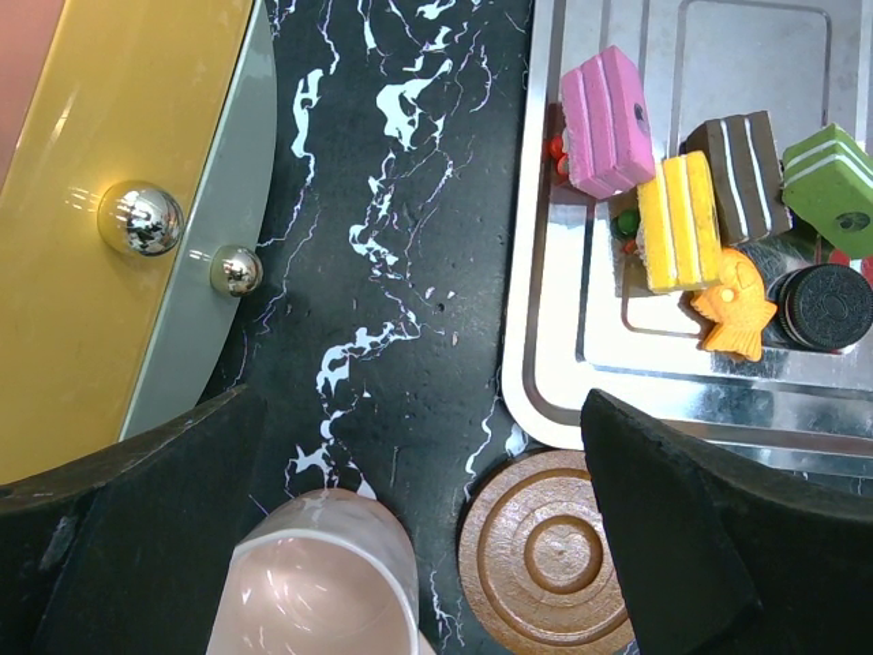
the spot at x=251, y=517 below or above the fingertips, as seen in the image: below
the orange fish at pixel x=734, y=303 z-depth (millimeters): 276
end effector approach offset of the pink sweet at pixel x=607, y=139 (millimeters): 154
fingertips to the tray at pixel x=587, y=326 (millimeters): 168
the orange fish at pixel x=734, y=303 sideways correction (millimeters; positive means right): 161
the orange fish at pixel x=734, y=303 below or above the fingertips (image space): above
